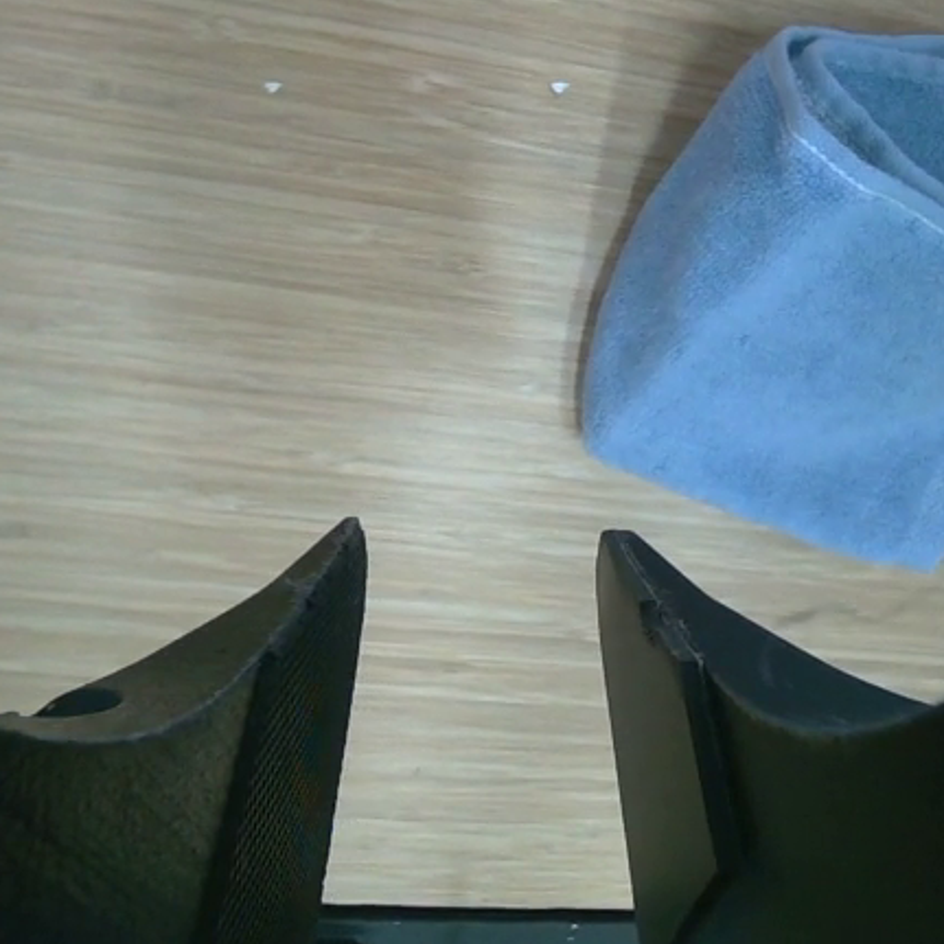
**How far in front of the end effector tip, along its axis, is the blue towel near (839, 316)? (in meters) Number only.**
0.098

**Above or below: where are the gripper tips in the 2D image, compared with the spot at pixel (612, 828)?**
above

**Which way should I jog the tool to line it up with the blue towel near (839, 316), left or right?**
right

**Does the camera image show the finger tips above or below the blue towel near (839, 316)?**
below

